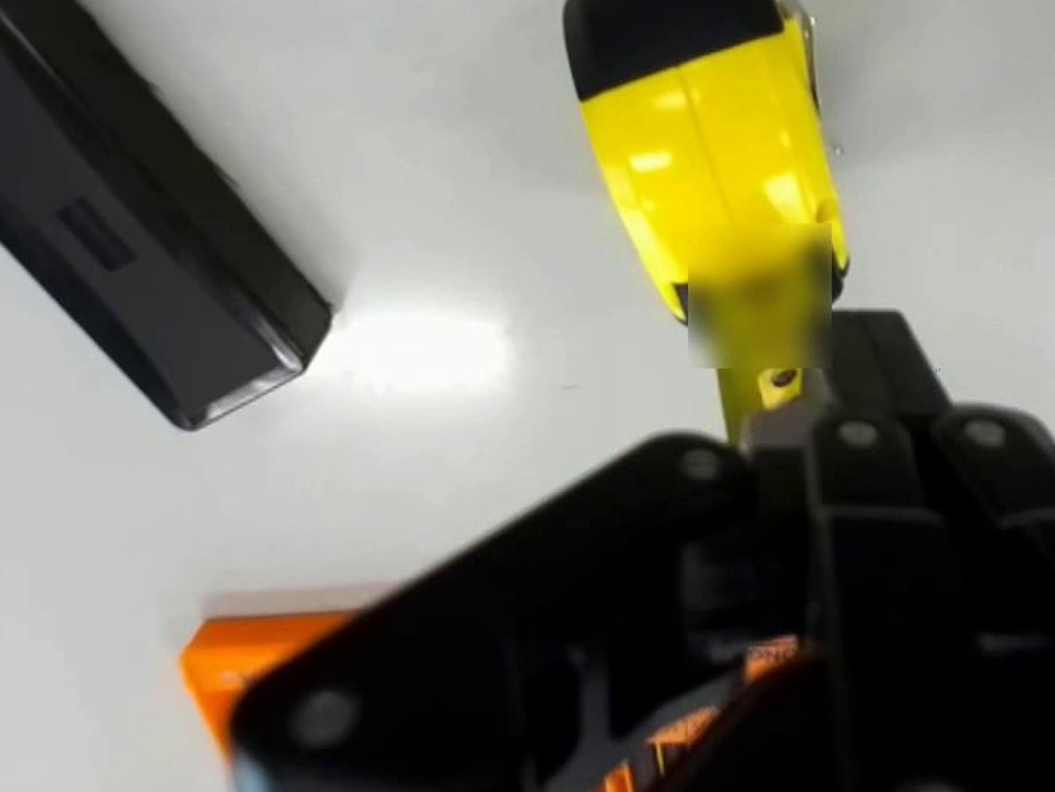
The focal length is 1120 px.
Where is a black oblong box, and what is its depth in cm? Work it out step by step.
Location: (103, 201)
Endpoints: (26, 269), (187, 135)
Size in pixels = √((187 − 26)² + (269 − 135)²) = 209 px
True size ≈ 5.3 cm
Distance = focal length × true size / size in pixels = 1120 × 5.3 / 209 = 28.4 cm
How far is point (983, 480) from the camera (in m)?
0.119
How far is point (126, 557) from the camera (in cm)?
37.6
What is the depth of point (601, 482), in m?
0.117
